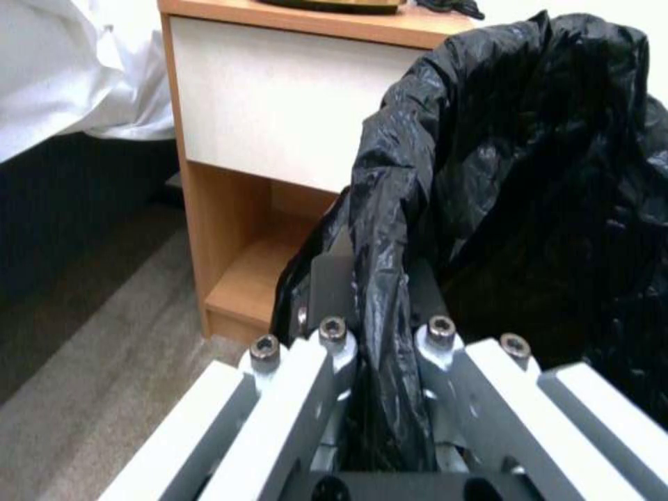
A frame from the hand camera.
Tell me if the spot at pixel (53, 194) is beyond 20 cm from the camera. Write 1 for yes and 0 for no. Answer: 1
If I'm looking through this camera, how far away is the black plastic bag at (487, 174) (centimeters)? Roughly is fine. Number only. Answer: 17
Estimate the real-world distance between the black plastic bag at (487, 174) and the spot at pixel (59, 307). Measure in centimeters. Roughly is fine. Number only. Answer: 82
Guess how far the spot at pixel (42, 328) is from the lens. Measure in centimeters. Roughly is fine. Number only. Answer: 64
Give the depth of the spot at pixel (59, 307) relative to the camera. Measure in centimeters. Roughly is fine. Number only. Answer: 68
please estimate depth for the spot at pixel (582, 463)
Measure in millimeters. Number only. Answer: 57
